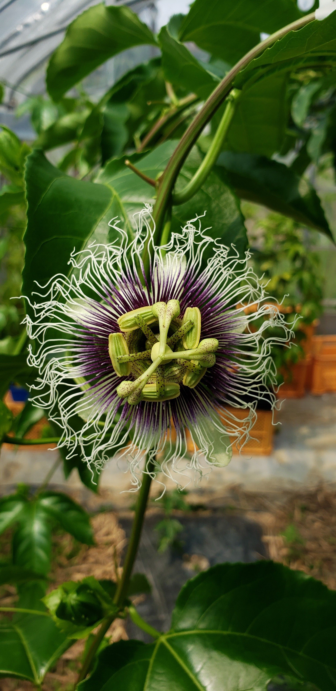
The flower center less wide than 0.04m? yep
